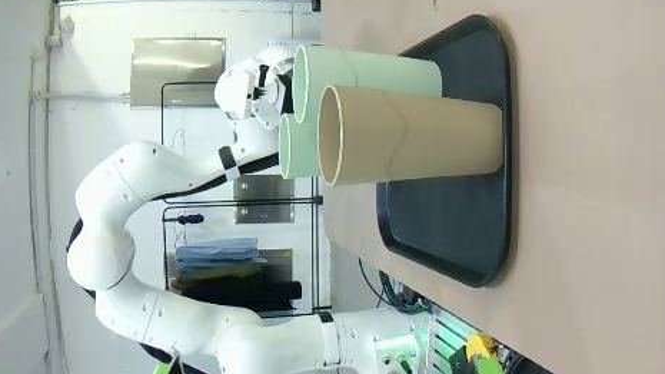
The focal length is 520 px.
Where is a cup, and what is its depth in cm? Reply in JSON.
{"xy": [381, 135], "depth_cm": 40.3}
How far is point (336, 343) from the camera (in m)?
0.978
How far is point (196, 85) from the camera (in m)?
4.475
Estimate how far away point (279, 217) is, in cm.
450.2
